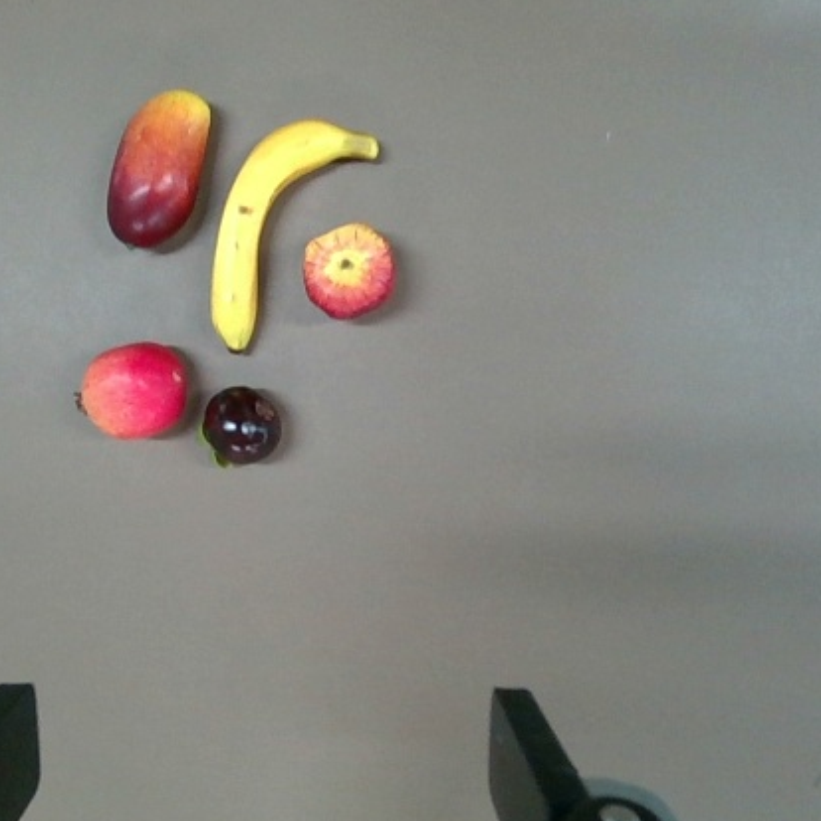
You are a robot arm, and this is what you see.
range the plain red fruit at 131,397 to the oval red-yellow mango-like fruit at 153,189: 15 cm
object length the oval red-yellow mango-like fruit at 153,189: 12 cm
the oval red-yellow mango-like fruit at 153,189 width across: 6 cm
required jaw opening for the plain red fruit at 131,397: 8 cm
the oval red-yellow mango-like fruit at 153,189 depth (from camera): 56 cm
